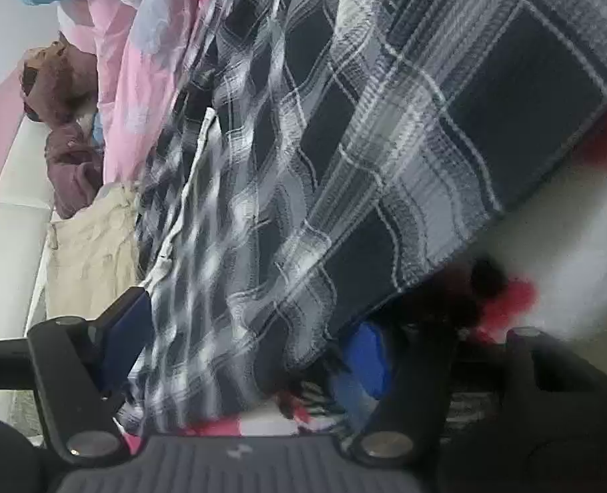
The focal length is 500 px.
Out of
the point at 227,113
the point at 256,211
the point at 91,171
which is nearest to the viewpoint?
the point at 256,211

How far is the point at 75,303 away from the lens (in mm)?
757

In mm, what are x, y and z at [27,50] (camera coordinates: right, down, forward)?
(-1178, -829, 1796)

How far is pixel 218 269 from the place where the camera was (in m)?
0.30

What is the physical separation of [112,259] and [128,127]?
249 millimetres

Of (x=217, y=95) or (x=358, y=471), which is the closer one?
(x=358, y=471)

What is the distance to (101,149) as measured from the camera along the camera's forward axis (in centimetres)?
127.1

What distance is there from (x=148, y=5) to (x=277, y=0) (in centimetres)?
61.4

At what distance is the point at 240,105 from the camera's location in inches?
12.75

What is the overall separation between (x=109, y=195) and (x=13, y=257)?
652 millimetres

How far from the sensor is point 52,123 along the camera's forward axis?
1.25m

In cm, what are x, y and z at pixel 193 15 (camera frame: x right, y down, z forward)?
(-18.3, -39.6, 78.2)

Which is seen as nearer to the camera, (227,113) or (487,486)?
(487,486)

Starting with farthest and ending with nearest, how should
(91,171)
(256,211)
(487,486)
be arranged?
1. (91,171)
2. (256,211)
3. (487,486)

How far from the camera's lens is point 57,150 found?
1.17m

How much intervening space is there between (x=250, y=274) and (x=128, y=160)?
69.9 centimetres

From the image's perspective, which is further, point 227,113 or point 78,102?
point 78,102

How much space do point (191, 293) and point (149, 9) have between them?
62.5 cm

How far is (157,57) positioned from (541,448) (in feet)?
2.80

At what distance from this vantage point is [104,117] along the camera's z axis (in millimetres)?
1084

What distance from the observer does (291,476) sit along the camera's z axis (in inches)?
2.31

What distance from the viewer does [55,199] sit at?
121.7 cm

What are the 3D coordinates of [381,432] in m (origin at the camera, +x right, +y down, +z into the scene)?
(0.012, 0.027, 0.068)
